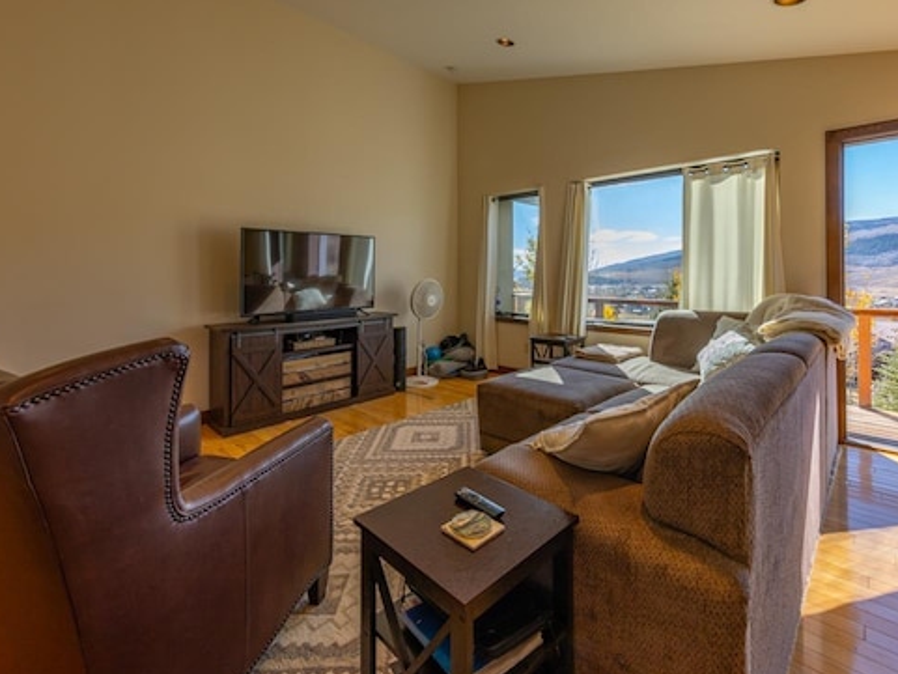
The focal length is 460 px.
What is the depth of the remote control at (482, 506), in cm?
109.2
